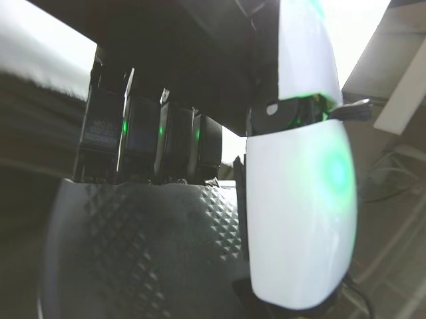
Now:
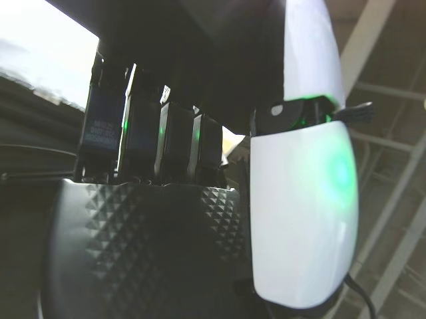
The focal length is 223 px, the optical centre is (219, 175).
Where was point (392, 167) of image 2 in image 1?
out of view
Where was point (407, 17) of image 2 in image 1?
out of view
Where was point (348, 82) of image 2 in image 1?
[413, 98]
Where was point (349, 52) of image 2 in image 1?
[415, 67]
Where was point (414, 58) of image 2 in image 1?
out of view
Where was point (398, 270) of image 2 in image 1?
out of view
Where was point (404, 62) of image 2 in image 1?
out of view
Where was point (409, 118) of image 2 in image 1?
out of view
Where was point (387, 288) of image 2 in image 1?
out of view
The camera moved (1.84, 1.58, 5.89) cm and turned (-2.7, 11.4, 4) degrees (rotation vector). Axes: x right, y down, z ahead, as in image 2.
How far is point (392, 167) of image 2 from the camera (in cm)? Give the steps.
Match in image 1: out of view, so can't triangulate
Depth by eye ~ 202.4 cm
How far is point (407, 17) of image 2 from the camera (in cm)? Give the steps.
Match in image 1: out of view, so can't triangulate
Depth by eye ~ 186.6 cm
